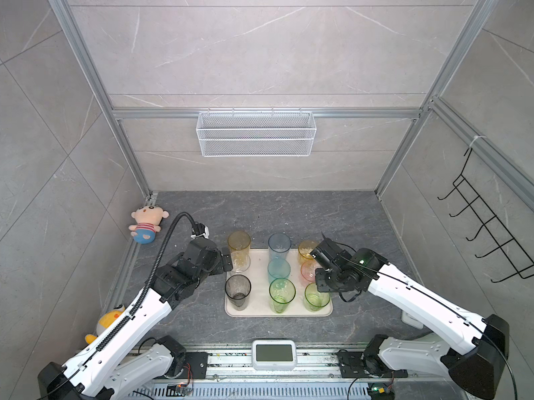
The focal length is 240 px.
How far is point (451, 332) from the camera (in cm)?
41.9
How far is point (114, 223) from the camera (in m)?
0.996
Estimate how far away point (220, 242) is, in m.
1.046
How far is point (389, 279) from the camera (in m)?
0.490
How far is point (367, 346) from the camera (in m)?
0.687
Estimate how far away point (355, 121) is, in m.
0.988
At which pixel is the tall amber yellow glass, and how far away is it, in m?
(238, 240), 0.866 m
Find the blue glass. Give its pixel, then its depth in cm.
(279, 245), 94.1 cm
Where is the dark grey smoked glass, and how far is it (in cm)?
(237, 292), 88.6 cm
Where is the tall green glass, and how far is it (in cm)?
(283, 287), 76.1 cm
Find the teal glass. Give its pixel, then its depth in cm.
(277, 268), 96.3 cm
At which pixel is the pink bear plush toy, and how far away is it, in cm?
(148, 218), 103.8 cm
